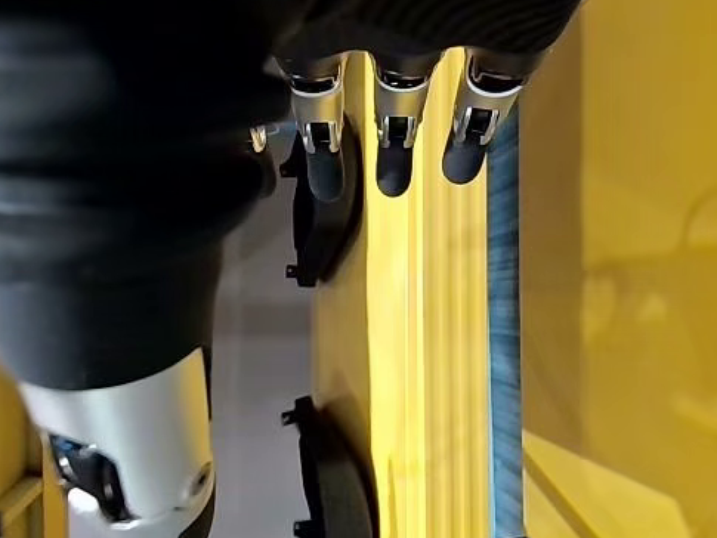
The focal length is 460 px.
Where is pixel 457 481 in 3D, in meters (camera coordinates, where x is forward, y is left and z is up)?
(0.242, -0.052, -0.111)

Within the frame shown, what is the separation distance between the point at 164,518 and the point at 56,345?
0.129ft

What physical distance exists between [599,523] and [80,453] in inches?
24.96

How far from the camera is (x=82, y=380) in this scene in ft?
0.21

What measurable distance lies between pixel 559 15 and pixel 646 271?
46.4 cm

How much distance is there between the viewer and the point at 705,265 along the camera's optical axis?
15.99 inches

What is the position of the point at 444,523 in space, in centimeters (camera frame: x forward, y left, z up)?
(24.1, -4.5, -13.2)

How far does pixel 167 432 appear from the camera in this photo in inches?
2.93

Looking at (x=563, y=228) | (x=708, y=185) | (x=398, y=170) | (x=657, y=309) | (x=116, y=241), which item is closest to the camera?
(x=116, y=241)

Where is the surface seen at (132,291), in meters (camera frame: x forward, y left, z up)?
(0.061, 0.029, -0.003)

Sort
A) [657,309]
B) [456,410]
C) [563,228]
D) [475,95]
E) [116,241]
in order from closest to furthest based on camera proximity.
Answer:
[116,241]
[475,95]
[456,410]
[657,309]
[563,228]

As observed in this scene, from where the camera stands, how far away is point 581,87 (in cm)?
53.7

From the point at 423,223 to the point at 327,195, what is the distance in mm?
83

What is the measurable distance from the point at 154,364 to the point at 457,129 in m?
0.11

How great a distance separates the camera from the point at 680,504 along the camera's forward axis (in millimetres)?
438

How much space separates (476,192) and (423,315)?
0.07 meters

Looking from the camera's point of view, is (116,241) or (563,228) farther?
(563,228)

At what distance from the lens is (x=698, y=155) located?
409mm

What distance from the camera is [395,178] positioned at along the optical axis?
0.538ft

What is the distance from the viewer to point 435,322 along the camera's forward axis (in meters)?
0.24

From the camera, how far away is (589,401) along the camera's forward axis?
55.0cm

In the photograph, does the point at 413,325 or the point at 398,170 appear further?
the point at 413,325

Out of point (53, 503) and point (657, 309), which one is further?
point (53, 503)
